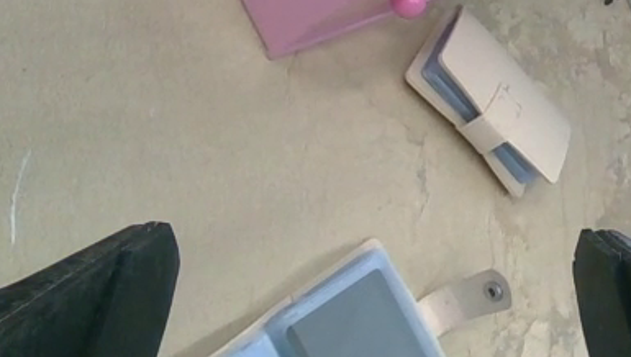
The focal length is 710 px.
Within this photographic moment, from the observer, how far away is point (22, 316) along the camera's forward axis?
0.325 feet

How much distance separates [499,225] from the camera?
416mm

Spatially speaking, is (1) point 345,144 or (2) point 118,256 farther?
(1) point 345,144

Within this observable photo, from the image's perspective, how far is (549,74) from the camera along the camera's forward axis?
0.479 metres

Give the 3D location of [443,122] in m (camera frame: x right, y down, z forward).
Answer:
(0.076, -0.034, 0.413)

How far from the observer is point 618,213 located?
479mm

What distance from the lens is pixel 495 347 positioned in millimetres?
391

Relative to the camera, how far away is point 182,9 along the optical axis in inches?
13.52

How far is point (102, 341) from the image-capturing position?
120mm

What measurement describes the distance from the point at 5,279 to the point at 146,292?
0.162 metres

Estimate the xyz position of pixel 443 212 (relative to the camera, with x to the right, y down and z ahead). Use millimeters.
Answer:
(73, 19, 396)

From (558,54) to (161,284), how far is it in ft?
1.358

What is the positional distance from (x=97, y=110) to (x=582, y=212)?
1.027ft

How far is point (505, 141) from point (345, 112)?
9.4cm

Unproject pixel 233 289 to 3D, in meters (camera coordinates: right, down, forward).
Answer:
(-0.034, 0.048, 0.322)

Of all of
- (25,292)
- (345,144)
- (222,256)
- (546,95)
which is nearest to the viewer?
(25,292)

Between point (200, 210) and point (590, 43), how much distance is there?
344 millimetres

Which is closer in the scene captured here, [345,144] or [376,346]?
[376,346]

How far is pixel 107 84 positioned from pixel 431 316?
0.194 m

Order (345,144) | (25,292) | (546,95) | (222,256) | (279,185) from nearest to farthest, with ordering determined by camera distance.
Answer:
(25,292), (222,256), (279,185), (345,144), (546,95)

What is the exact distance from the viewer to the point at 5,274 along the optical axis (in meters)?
0.279

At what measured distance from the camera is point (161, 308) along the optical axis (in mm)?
149
